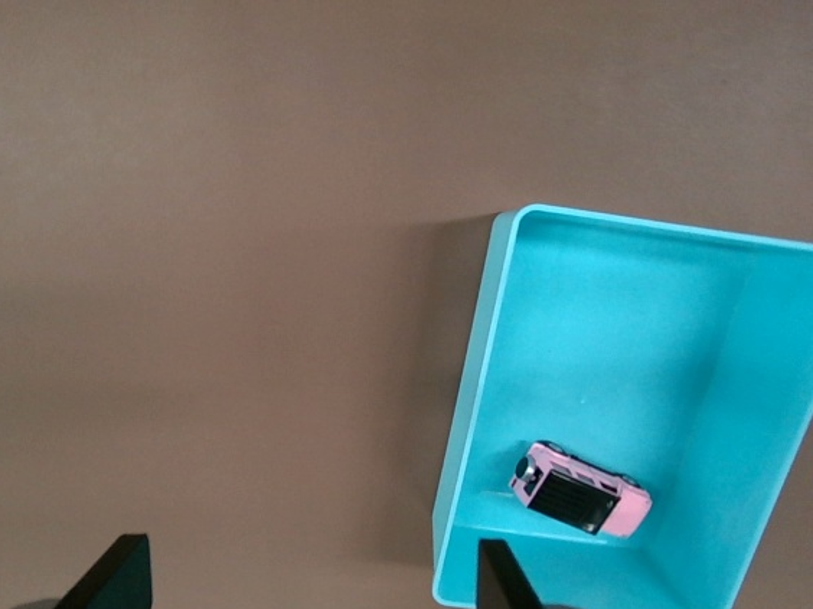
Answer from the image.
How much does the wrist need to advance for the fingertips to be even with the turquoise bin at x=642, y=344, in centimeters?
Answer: 32.0 cm
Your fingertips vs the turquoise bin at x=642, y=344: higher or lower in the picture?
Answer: lower
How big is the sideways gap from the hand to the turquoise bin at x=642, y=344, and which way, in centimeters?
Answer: 26.3 cm to the right
